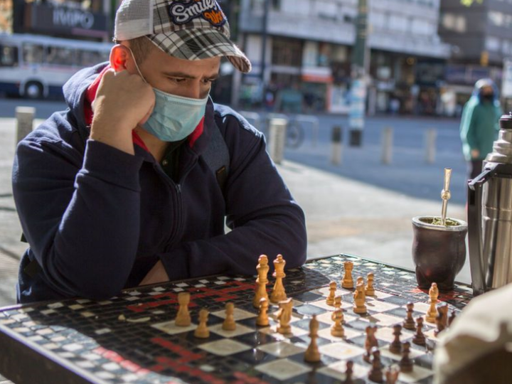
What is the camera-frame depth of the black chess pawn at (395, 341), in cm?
170.8
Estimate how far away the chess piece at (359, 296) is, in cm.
204.3
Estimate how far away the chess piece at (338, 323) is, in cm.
179.4
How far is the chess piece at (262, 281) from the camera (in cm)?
209.3
